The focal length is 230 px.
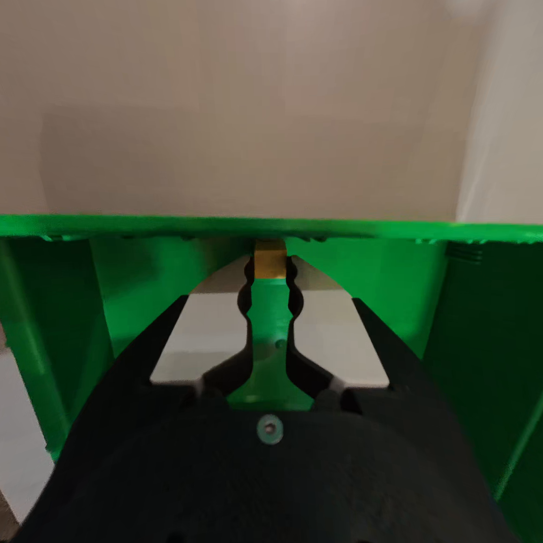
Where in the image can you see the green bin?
[352, 293]

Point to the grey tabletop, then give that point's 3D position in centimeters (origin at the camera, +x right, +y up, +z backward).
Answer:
[264, 117], at (-0.4, 9.5, -14.1)

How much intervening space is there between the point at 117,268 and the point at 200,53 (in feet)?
0.463

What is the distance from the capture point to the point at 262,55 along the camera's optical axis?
5.19 inches

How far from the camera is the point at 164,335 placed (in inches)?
3.04

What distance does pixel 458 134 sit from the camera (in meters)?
0.156

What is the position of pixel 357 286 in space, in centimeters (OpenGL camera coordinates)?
(6.8, -1.2, -18.1)

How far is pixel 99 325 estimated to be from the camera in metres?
0.163

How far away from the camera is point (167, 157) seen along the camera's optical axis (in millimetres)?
143

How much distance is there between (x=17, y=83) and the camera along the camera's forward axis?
12.4 centimetres

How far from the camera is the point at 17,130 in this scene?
0.428ft

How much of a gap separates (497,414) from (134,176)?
0.925ft

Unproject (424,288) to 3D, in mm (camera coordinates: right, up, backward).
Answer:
(125, -14, -187)

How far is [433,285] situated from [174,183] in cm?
21.1

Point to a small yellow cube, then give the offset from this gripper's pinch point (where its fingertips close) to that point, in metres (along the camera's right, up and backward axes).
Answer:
(269, 262), offset (-0.001, -0.002, 0.011)

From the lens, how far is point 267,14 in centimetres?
12.6

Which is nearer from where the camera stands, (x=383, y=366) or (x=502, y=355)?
(x=383, y=366)

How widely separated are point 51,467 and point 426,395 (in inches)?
12.40

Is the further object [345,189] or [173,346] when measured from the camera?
[345,189]
